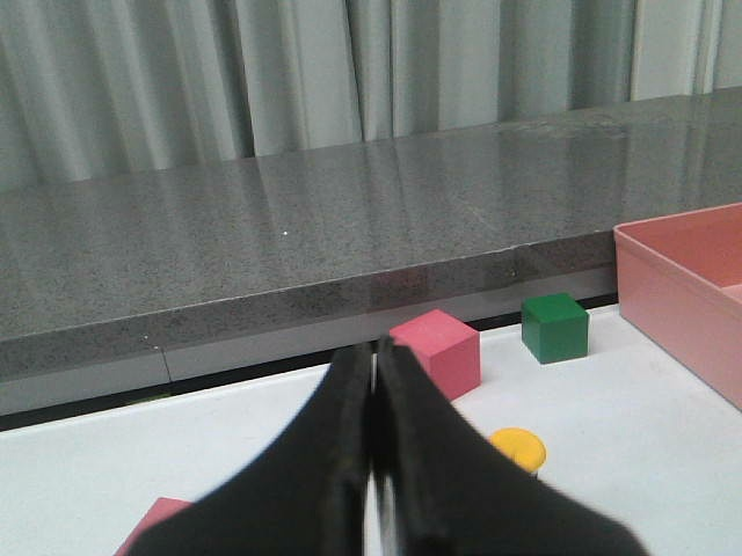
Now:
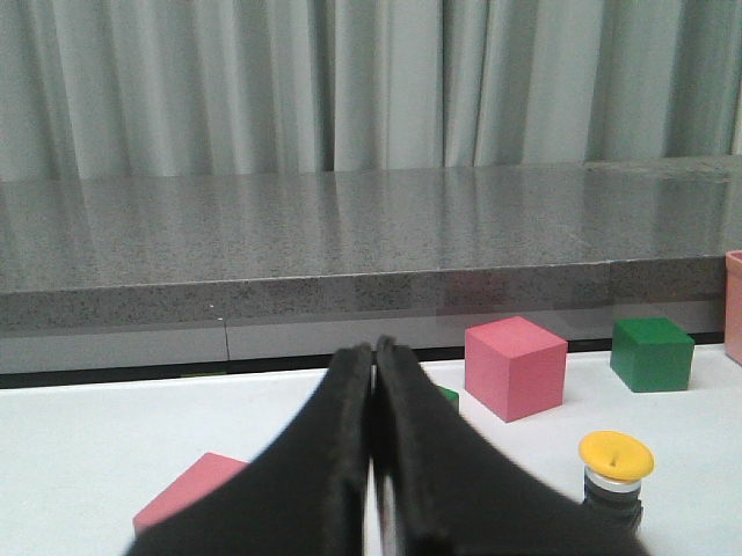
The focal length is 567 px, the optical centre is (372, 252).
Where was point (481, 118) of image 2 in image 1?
[395, 89]
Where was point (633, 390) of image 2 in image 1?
[541, 362]
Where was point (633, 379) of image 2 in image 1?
[540, 352]
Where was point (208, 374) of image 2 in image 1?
[153, 398]
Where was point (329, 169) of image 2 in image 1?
[250, 155]
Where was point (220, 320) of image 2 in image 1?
[156, 348]
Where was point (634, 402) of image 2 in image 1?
[542, 374]
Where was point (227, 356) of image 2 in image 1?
[169, 377]
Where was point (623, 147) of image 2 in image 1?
[531, 103]
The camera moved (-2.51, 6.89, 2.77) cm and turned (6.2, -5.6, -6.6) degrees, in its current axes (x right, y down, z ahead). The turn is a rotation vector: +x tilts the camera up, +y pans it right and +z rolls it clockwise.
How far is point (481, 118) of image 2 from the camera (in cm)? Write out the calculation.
In image 1: (395, 89)
Lens distortion: small
Corrected for the turn = (395, 89) rotated by (-6.2, 5.6, 6.6) degrees = (464, 159)
Shift in y = 159 - 118 = 41 px
Pixels from centre = 159 - 252 = -93 px
Depth = (focal length * move down - pixels from centre * move ahead) / shift = (567 * 6.89 - (-93) * 2.77) / 41 = (3906.63 - (-257.61)) / 41 = 4164.24 / 41 = 101.6 cm
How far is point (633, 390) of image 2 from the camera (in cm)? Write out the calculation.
In image 1: (541, 362)
Lens distortion: small
Corrected for the turn = (541, 362) rotated by (-6.2, 5.6, 6.6) degrees = (591, 456)
Shift in y = 456 - 390 = 66 px
Pixels from centre = 456 - 252 = 204 px
Depth = (focal length * move down - pixels from centre * move ahead) / shift = (567 * 6.89 - 204 * 2.77) / 66 = (3906.63 - 565.08) / 66 = 3341.55 / 66 = 50.6 cm
